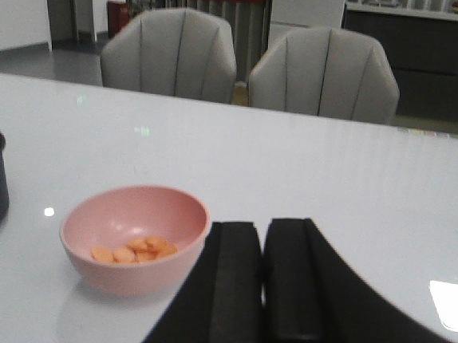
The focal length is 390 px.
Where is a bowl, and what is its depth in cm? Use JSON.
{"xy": [117, 215], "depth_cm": 42.4}
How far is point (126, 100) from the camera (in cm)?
90.8
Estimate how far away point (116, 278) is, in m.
0.319
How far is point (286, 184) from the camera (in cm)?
59.1
